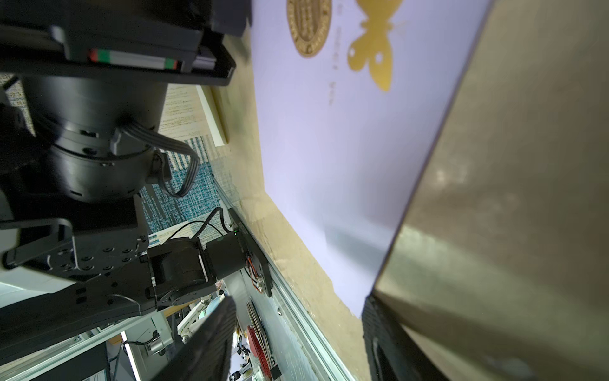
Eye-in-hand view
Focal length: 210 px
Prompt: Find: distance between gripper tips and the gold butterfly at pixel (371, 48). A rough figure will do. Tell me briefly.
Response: Around 4in, I'd say.

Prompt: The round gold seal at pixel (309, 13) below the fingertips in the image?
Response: No.

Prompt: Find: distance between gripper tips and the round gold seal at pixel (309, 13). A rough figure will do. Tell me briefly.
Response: Around 4in, I'd say.

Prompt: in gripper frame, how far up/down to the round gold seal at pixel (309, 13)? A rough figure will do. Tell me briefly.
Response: Move the gripper 4in up.

